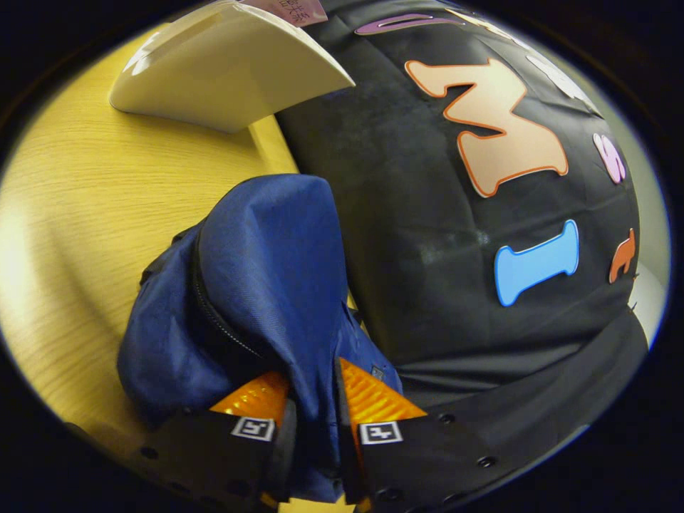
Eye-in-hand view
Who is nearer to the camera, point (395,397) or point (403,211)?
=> Out of point (395,397) and point (403,211), closest to the camera is point (395,397).
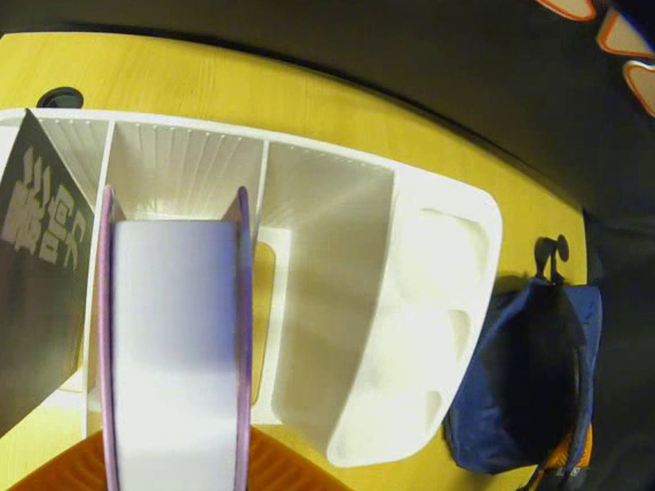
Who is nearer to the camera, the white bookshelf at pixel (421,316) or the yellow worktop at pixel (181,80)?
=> Out of the white bookshelf at pixel (421,316) and the yellow worktop at pixel (181,80), closest to the camera is the white bookshelf.
